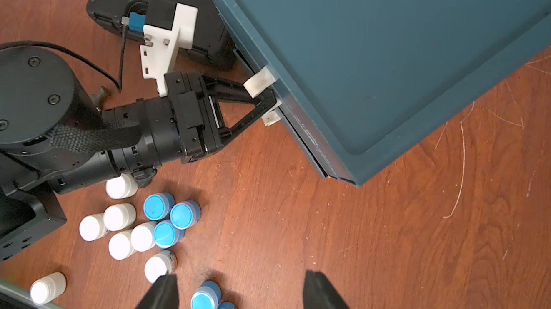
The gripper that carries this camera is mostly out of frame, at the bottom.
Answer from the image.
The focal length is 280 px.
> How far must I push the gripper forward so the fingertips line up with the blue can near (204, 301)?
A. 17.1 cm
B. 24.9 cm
A.
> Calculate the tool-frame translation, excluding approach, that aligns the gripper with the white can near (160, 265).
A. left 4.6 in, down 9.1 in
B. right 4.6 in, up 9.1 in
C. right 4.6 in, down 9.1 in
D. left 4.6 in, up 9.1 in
A.
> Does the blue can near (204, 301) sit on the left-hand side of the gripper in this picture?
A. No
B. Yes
B.
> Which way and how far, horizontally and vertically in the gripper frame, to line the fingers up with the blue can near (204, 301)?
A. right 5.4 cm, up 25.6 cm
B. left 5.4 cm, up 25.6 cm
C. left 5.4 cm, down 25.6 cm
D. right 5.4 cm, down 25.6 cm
C.
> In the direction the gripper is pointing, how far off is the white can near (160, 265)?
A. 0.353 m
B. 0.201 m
B.
